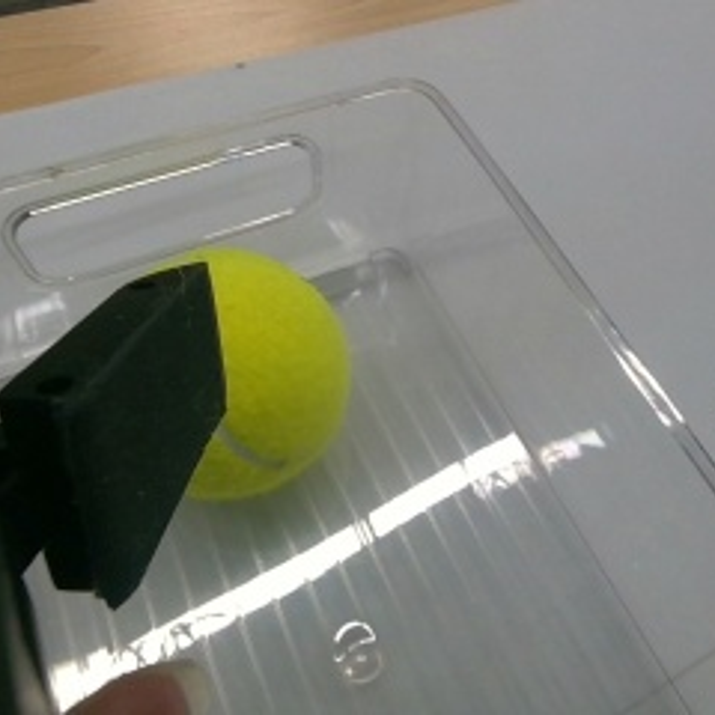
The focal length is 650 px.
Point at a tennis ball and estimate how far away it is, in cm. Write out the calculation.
Position in the image: (284, 341)
Endpoints: (258, 254), (273, 486)
Size in the image = sqrt((273 - 258)**2 + (486 - 254)**2) = 232 px
Actual size ~ 6.2 cm
Distance = focal length * actual size / size in the image = 650 * 6.2 / 232 = 17.4 cm
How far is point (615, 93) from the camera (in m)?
0.315
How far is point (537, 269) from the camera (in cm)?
25.4
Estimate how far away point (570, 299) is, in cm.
24.7
